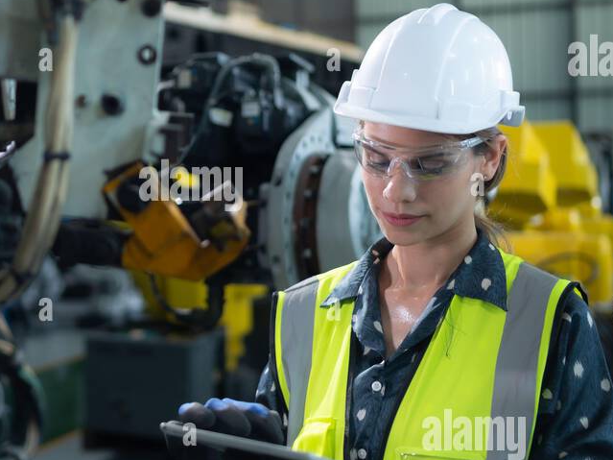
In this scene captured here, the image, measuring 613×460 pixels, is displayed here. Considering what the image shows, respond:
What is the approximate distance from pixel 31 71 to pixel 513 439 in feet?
2.87

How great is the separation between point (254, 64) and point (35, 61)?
1.78m

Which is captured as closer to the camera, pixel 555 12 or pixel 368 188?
pixel 368 188

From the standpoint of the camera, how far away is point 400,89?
145 cm

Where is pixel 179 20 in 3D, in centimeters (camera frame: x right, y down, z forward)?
(-92, -152, 714)

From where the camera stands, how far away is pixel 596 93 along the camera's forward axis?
15.2 m

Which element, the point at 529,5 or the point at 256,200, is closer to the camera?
the point at 256,200

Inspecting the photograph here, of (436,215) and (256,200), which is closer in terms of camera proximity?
(436,215)

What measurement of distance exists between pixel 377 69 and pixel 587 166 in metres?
5.66

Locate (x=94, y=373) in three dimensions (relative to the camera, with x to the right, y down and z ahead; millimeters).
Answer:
(-1205, 815, 5541)

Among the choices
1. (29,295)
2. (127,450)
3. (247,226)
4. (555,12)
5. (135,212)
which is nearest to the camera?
(135,212)

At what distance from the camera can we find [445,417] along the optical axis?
135 cm

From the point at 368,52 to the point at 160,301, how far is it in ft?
6.00

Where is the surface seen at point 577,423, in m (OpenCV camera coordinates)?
(0.34, 0.25, 1.32)

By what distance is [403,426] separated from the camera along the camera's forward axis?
1369 millimetres

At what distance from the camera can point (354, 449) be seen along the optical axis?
1.40m

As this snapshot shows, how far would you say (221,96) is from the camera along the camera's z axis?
317 cm

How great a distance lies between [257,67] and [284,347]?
1820 mm

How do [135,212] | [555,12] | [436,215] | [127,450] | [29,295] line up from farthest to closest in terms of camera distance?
[555,12] > [29,295] > [127,450] > [135,212] > [436,215]

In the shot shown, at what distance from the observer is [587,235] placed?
6236 mm

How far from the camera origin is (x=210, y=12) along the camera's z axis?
8004 mm

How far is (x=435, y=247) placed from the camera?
1.47 m

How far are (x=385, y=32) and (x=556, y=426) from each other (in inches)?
25.0
